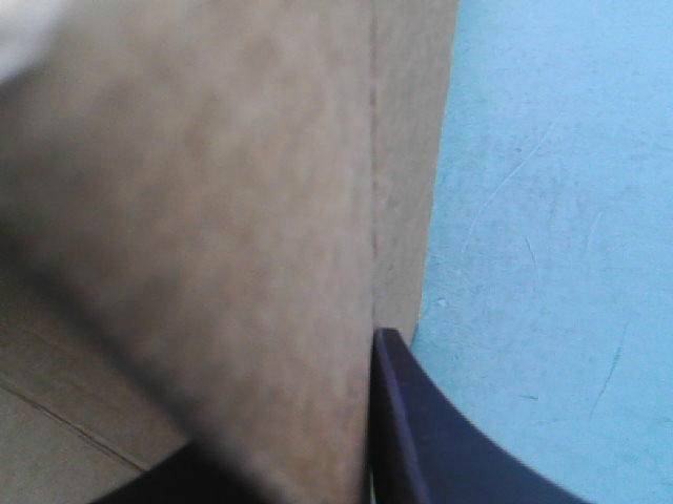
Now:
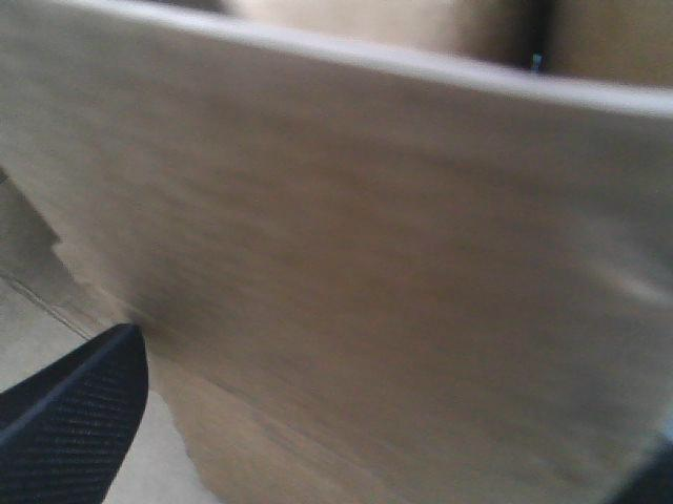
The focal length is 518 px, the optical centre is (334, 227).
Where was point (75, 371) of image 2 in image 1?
on the gripper
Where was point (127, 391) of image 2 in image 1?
on the gripper
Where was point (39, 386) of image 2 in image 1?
on the gripper
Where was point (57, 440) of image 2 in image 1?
on the gripper
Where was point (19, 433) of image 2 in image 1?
on the gripper
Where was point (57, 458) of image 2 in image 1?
on the gripper
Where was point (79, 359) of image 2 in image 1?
on the gripper
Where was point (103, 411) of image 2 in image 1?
on the gripper
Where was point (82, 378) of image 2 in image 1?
on the gripper
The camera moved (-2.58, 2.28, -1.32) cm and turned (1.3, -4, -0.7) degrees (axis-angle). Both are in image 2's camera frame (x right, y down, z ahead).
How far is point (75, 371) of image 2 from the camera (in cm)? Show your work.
Same point in image 1: it moves with the camera, so can't triangulate
Depth by eye ≈ 9.4 cm
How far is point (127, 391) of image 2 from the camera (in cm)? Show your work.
Same point in image 1: it moves with the camera, so can't triangulate
Depth by eye ≈ 11.1 cm
